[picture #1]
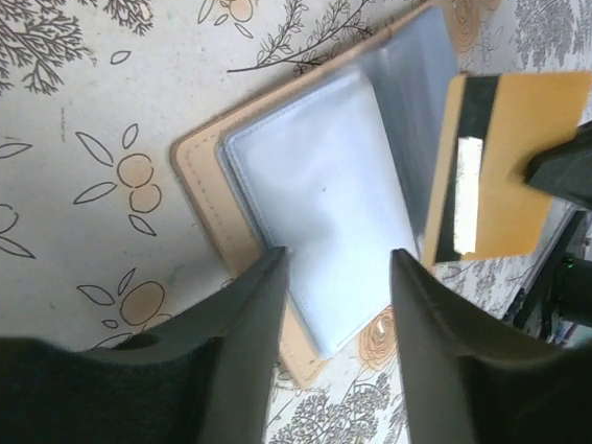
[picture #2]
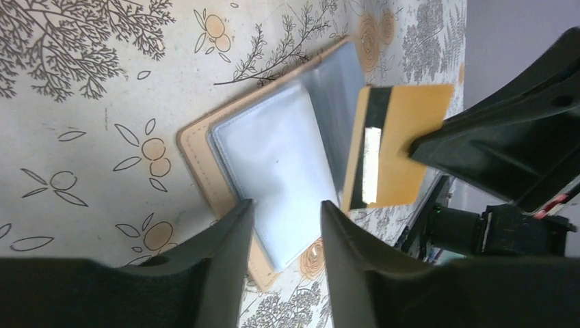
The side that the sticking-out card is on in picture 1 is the right.
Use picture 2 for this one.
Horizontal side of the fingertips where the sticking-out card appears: right
